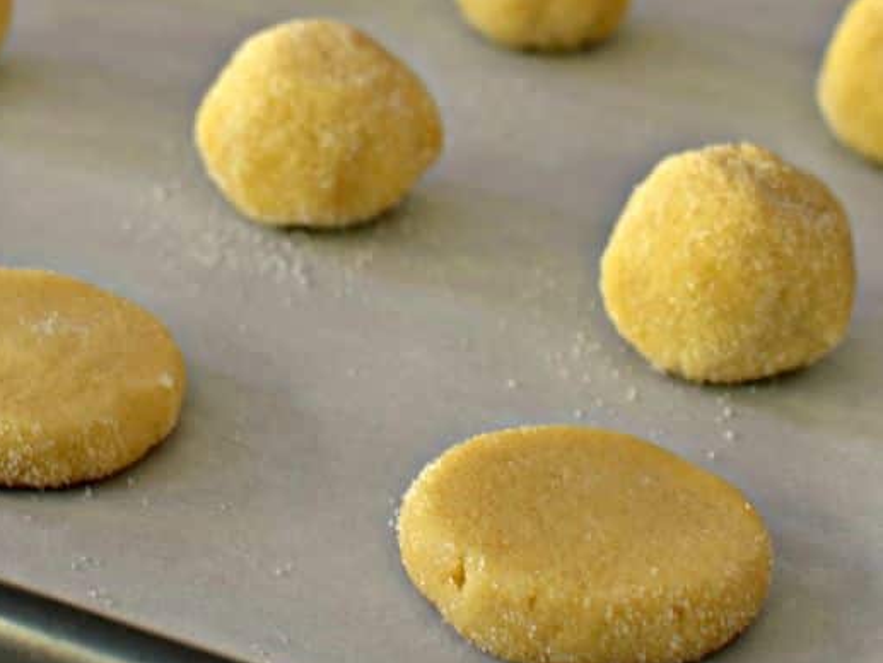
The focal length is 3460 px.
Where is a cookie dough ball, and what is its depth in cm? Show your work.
Pixel: (583, 551)
Edges: (400, 520), (767, 580)
Size in pixels = sqrt((767 - 400)^2 + (580 - 520)^2) = 372 px
True size ≈ 5.7 cm
Depth = focal length * true size / size in pixels = 3460 * 5.7 / 372 = 53.0 cm
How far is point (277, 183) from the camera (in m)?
0.64
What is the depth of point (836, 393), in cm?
60.4
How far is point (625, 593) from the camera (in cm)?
51.8
